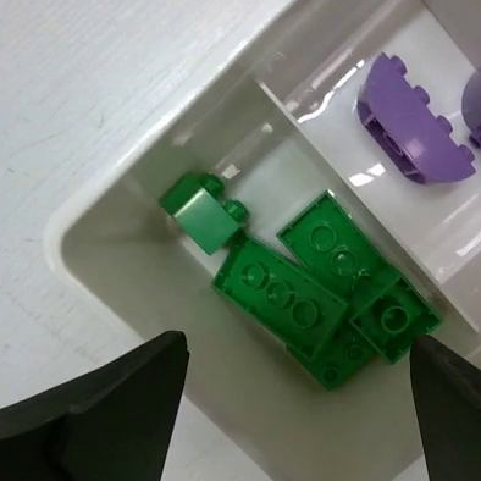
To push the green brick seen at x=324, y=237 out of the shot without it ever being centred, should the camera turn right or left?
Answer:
left
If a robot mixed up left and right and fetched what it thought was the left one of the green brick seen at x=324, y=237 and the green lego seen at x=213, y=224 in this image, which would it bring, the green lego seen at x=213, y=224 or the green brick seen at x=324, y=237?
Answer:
the green brick
